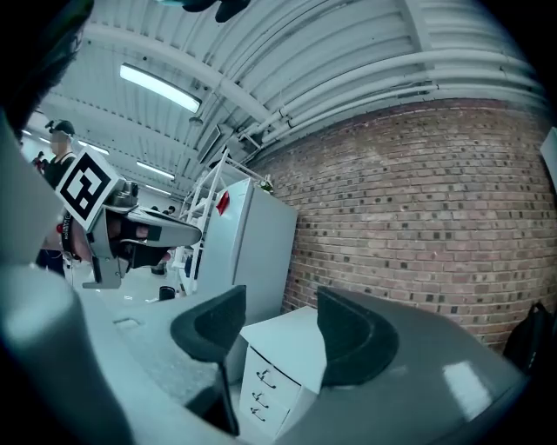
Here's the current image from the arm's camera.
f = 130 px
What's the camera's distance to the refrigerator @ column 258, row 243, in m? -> About 0.845 meters
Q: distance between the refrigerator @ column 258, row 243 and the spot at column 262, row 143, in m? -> About 1.649 meters
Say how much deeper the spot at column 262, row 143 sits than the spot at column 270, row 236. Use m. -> About 0.892 meters
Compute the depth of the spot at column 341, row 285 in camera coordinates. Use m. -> About 0.807 meters
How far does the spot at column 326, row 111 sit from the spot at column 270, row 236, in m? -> About 1.421 meters
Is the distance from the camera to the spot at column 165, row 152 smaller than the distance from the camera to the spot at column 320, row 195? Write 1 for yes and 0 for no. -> 0
